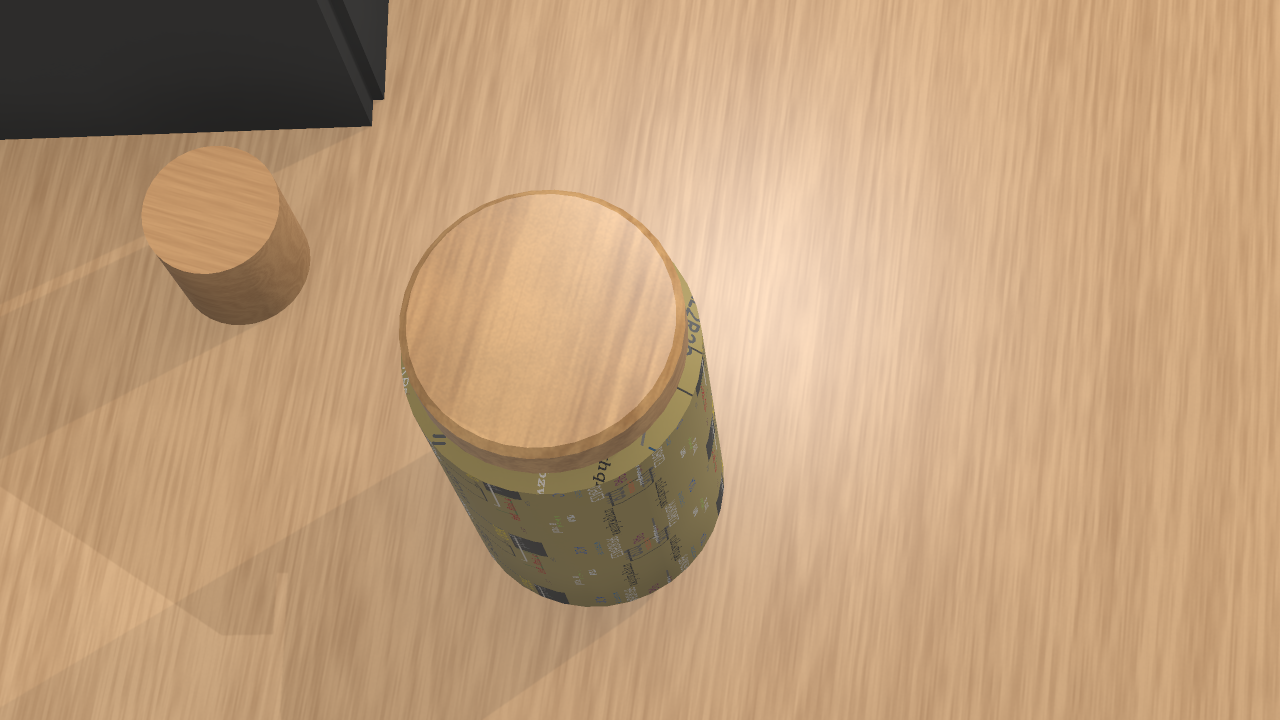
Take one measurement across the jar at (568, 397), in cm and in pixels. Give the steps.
Physical span ≈ 7.0 cm
Edge pixels: (417, 422), (708, 376)
Span in pixels = sqrt((708 - 417)^2 + (422 - 376)^2) = 295 px
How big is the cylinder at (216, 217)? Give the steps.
Physical span ≈ 5.5 cm
Edge pixels: (174, 160), (283, 309)
Span in pixels = sqrt((283 - 174)^2 + (309 - 160)^2) = 185 px
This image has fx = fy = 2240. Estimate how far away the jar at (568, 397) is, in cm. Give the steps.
Distance = focal length * physical span / span in pixels = 2240 * 7.0 / 295 = 53.2 cm
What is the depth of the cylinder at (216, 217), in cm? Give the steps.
Distance = focal length * physical span / span in pixels = 2240 * 5.5 / 185 = 66.6 cm
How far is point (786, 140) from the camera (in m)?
0.67
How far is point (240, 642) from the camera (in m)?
0.63
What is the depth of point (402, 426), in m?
0.65
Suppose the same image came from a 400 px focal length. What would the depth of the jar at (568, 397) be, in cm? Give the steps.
Distance = focal length * physical span / span in pixels = 400 * 7.0 / 295 = 9.5 cm
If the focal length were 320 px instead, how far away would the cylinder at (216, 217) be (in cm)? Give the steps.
Distance = focal length * physical span / span in pixels = 320 * 5.5 / 185 = 9.5 cm
